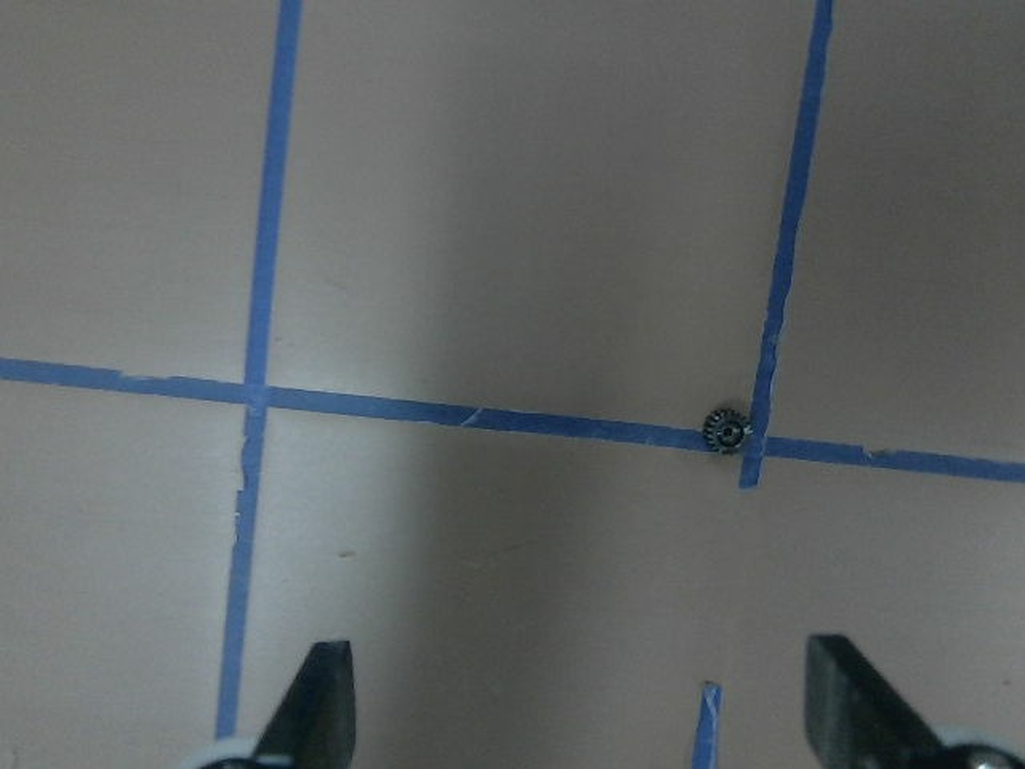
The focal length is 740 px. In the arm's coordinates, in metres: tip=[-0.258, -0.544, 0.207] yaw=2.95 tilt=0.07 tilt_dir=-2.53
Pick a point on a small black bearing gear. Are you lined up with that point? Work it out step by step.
Small black bearing gear: pixel (727, 428)
Spot straight below the gripper: (526, 478)
Gap right in the image ~ 0.098 m
Gap up in the image ~ 0.022 m
Image right, in the arm's axes = (cos(yaw), sin(yaw)) = (cos(2.95), sin(2.95)) = (-0.982, 0.190)
Image up, in the arm's axes = (-sin(yaw), cos(yaw)) = (-0.190, -0.982)
Move = gap right * image right + gap up * image up = 0.098 * (-0.982, 0.190) + 0.022 * (-0.190, -0.982) = (-0.100, -0.003) m
Goal = tip + move = (-0.258, -0.544) + (-0.100, -0.003) = (-0.358, -0.547) m
Distance to move = sqrt((-0.100)**2 + (-0.003)**2) = 0.100 m
Lined up (within 0.02 m)? 0.100 >= 0.02, so no
